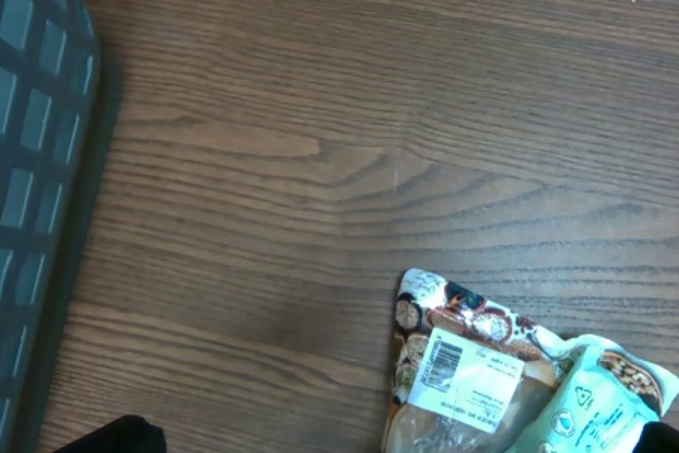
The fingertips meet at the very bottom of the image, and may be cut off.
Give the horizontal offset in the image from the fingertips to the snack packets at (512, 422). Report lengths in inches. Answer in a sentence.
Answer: Lining my fingers up with the snack packets at (512, 422) takes a sideways move of 2.4 in right.
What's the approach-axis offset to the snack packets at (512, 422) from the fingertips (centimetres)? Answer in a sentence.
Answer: The snack packets at (512, 422) lies ahead of the gripper tips, along the gripper axis, by 11.4 cm.
